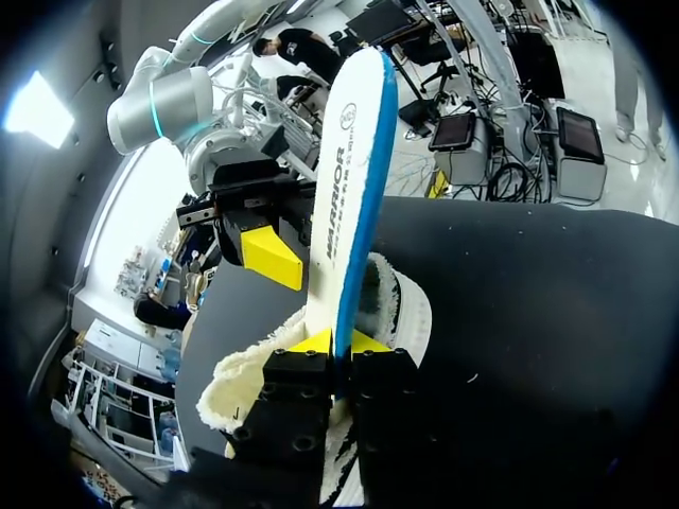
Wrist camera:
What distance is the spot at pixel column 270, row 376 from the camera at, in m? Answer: It's roughly 0.070 m from the lens.
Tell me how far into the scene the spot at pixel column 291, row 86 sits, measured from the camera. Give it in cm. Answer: It's about 184.2 cm away.
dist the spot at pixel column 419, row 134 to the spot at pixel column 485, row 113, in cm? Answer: The distance is about 85.3 cm.
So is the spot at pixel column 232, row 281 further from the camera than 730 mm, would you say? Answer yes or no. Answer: No.
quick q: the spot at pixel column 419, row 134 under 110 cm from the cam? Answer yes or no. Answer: No.
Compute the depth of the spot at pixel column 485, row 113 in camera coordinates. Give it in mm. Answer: Close to 725 mm.
